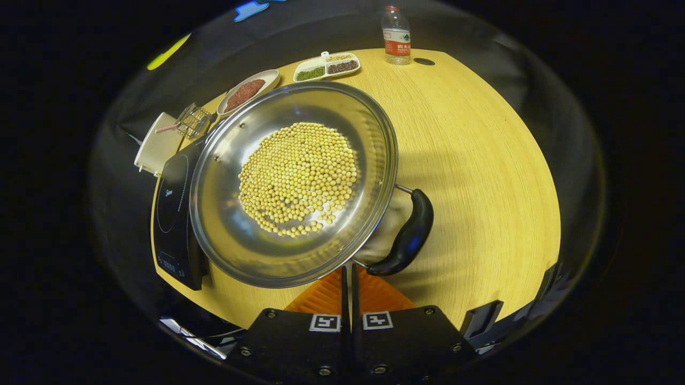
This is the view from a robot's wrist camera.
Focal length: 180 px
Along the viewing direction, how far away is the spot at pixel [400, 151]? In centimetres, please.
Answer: Approx. 21.3 centimetres
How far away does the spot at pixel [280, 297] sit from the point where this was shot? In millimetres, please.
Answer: Approx. 181 millimetres
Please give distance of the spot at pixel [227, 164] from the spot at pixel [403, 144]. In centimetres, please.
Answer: Approx. 26.3 centimetres
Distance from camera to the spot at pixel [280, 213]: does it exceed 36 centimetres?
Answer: No
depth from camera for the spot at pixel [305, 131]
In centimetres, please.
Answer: Approx. 21.8 centimetres
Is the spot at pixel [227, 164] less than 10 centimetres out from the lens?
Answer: No
